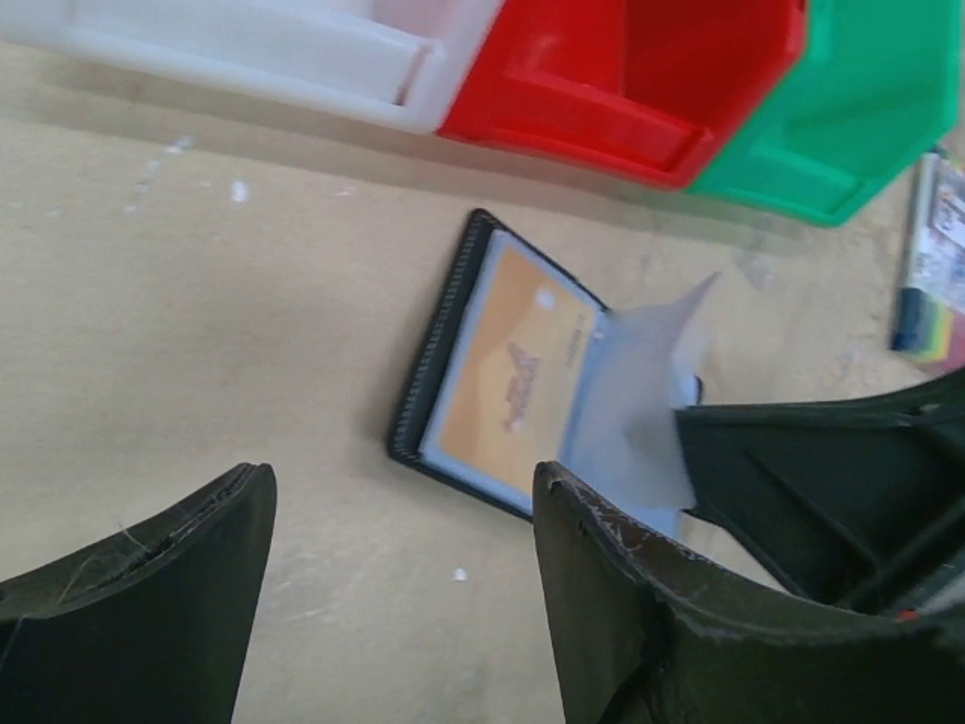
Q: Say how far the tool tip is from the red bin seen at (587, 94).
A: 150 mm
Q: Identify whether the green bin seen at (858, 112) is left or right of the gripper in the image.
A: Right
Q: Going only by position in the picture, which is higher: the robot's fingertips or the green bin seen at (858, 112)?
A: The green bin seen at (858, 112)
